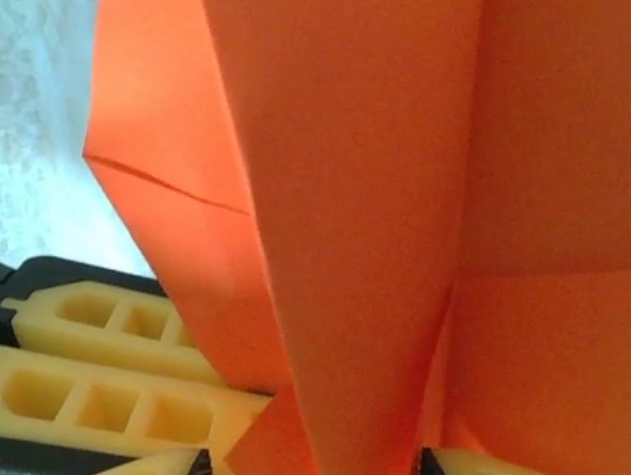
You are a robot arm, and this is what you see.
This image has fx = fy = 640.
Along the viewing direction, how far away is the spot at pixel (605, 57)? -> 7.5 cm
what depth is the spot at pixel (545, 155) at -> 8.4 cm
Between the spot at pixel (605, 57) and the spot at pixel (455, 165), what's the distance? -> 2.5 cm
Compare the depth of the spot at pixel (455, 165) and the spot at pixel (243, 279). Which is farther? -> the spot at pixel (243, 279)
Along the viewing direction, how far away is the spot at pixel (59, 229)? -> 28.7 cm
Find the distance between the spot at pixel (105, 337) and the camera. -> 11.9 cm
Give me the depth of the spot at pixel (287, 302). -> 7.7 cm
